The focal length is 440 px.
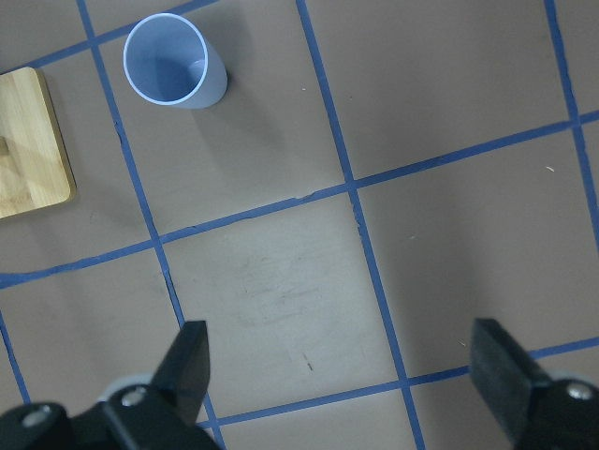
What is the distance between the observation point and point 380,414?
517mm

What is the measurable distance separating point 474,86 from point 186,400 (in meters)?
0.442

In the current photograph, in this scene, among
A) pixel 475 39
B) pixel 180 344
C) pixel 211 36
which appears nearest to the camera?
pixel 180 344

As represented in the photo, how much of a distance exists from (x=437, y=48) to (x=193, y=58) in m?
0.263

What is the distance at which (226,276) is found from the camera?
1.694ft

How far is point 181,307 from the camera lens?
1.733 feet

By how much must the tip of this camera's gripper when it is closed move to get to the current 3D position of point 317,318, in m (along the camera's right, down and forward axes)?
(0.001, 0.072, 0.351)

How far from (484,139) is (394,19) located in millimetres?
158

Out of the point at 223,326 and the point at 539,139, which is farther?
the point at 223,326

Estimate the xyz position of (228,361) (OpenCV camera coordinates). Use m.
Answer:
(-0.095, 0.167, 0.530)

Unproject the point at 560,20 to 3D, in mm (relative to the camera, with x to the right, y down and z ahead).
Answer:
(256, -206, 441)

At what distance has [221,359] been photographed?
531mm

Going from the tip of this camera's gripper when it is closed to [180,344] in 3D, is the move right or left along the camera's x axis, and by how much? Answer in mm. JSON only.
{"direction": "left", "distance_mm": 48}

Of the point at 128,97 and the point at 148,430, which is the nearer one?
the point at 148,430

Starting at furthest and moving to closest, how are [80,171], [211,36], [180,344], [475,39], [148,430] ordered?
1. [80,171]
2. [211,36]
3. [475,39]
4. [180,344]
5. [148,430]

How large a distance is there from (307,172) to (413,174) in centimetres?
11.6

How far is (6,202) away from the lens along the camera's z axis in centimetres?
52.4

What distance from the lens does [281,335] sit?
51.8 cm

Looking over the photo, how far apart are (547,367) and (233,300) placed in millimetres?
365

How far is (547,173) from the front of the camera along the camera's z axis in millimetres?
461

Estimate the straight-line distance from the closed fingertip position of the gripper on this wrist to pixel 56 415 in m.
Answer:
0.093

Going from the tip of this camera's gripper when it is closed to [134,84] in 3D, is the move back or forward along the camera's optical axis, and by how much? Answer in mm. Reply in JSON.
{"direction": "forward", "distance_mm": 238}

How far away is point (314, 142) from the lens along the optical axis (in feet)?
1.592

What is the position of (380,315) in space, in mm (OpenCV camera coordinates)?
(84, 105, 502)

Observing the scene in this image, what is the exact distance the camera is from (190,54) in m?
0.472

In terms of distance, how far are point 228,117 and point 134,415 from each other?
0.435 metres

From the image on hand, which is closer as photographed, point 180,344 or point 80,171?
point 180,344
